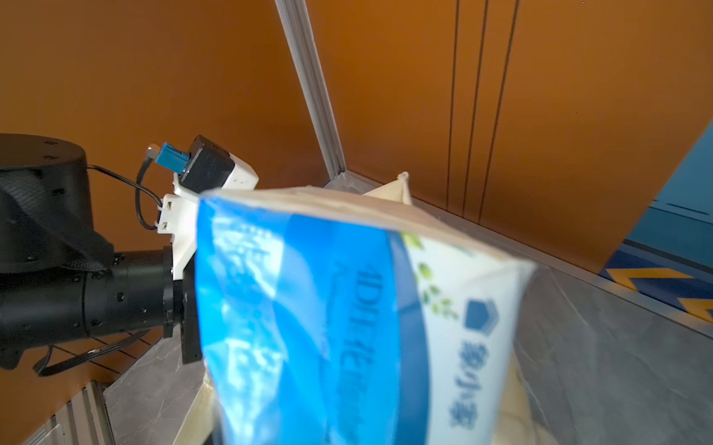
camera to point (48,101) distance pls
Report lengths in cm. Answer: 36.0cm
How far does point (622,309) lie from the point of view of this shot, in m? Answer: 0.458m
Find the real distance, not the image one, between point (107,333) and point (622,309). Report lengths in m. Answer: 0.642m
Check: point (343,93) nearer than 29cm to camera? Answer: no
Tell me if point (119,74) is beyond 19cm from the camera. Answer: yes
